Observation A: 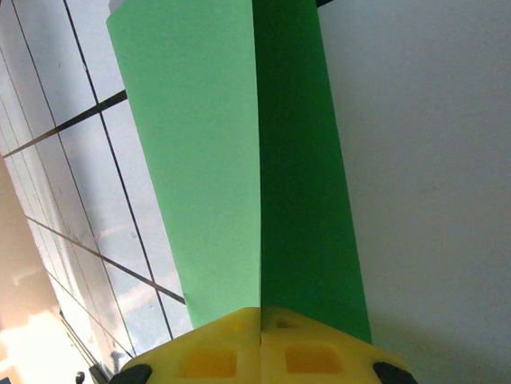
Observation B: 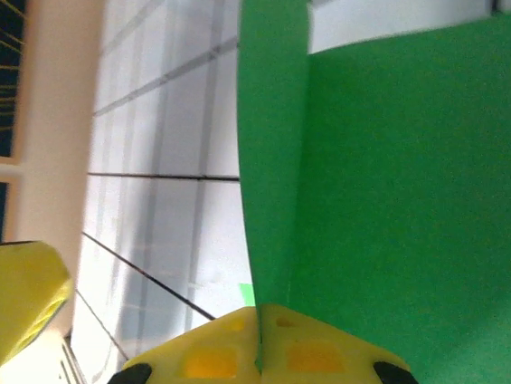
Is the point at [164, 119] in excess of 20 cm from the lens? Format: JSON {"value": true}
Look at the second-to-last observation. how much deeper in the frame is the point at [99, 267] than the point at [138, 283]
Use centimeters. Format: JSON {"value_cm": 7}
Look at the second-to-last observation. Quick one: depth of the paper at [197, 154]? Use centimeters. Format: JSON {"value_cm": 12}
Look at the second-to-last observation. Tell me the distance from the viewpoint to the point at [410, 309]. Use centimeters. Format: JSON {"value_cm": 8}
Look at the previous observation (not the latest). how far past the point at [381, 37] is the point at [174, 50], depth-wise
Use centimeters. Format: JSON {"value_cm": 4}
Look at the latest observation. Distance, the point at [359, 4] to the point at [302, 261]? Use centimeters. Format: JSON {"value_cm": 13}
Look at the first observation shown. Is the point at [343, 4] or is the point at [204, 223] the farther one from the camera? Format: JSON {"value": "point at [204, 223]"}
